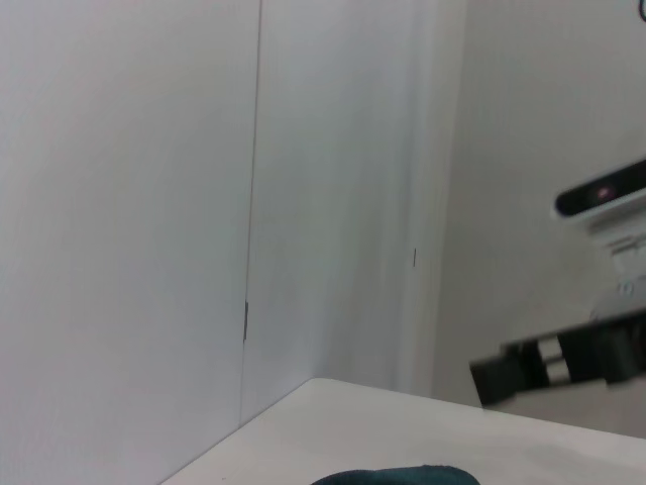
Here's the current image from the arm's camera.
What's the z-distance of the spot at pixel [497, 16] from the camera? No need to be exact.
5 feet
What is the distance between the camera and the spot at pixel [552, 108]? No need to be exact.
5 feet
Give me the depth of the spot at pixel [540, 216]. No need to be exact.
5 feet
